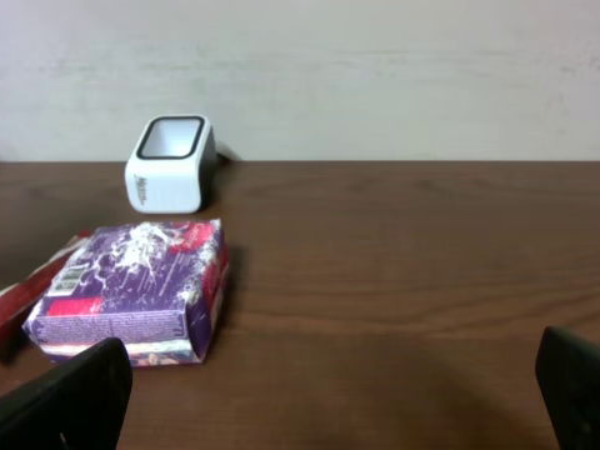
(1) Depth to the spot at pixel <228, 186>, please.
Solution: approx. 55.4 cm
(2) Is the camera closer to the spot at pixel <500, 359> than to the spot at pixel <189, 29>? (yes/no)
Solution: yes
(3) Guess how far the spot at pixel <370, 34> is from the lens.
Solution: approx. 51.4 cm
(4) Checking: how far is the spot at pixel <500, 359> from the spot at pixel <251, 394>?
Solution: approx. 17.7 cm
